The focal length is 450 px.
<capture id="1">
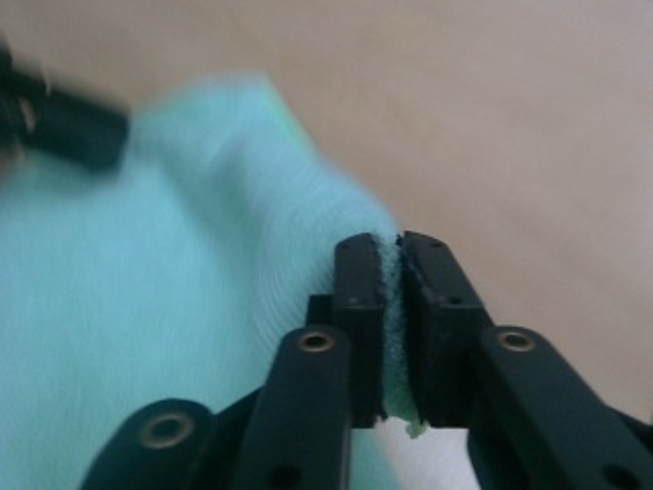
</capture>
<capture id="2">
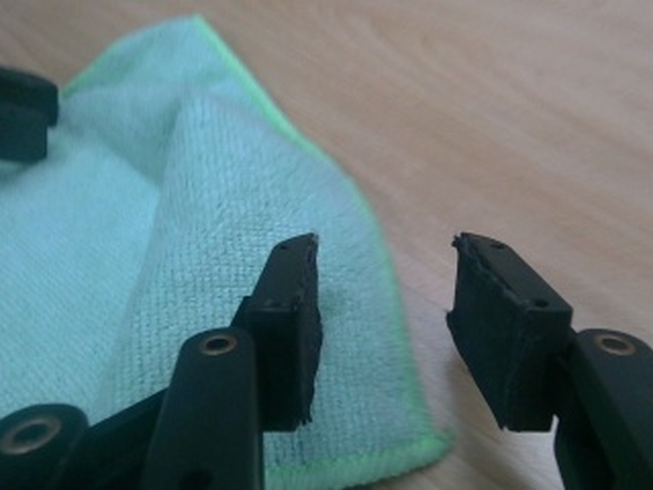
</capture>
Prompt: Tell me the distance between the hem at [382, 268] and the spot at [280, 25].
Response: My estimate is 156 mm.

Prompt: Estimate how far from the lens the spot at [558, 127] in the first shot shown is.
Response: Maybe 253 mm.

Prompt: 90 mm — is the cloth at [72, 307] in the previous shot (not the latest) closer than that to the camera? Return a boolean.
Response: False

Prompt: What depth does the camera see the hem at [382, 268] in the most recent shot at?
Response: 132 mm or so.

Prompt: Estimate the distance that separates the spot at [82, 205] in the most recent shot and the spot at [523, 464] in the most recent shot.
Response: About 183 mm apart.

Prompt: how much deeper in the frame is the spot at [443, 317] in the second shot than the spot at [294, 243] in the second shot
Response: By about 29 mm.

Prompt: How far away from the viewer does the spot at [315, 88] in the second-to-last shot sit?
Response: About 286 mm.

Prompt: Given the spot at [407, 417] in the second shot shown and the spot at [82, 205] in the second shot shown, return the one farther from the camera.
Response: The spot at [82, 205] in the second shot shown, it's more distant.

